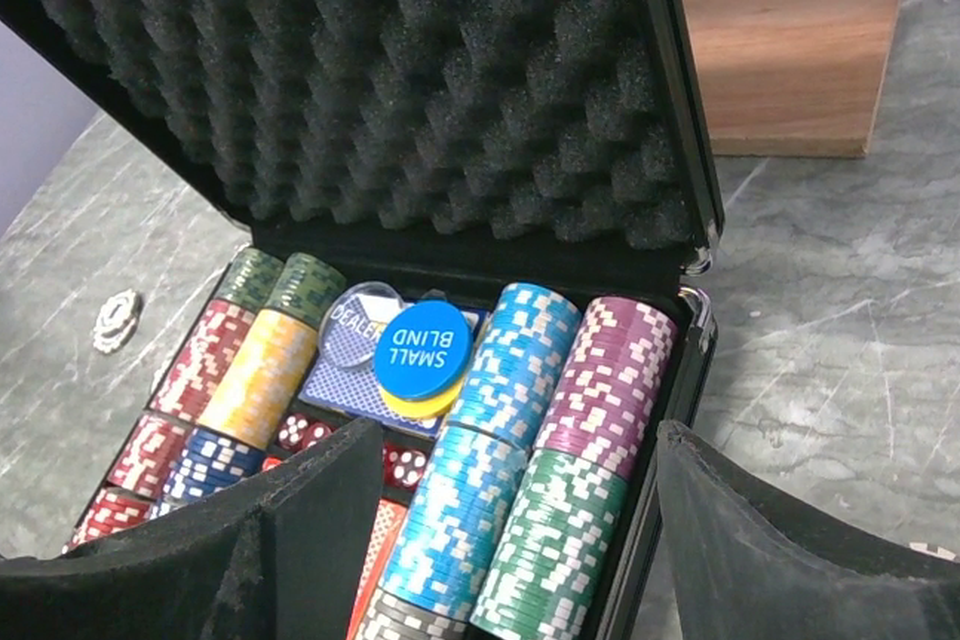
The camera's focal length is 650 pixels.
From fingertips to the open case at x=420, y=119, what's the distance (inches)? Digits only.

6.5

